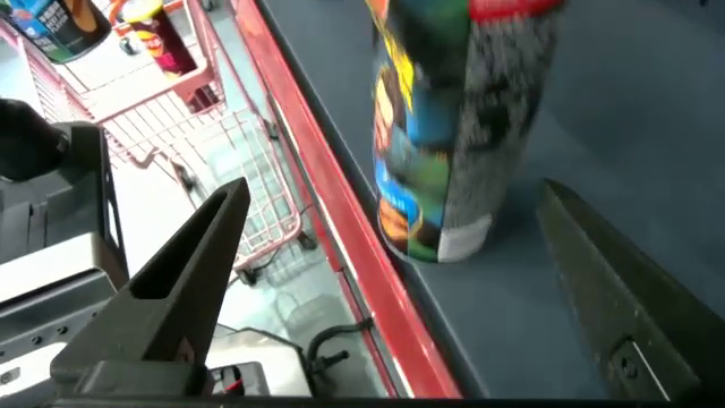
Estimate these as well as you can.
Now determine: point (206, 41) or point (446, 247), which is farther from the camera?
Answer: Point (206, 41)
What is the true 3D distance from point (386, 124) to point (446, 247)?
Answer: 0.075 m
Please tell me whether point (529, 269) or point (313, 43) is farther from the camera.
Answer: Point (313, 43)
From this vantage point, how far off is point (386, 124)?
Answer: 0.146 m
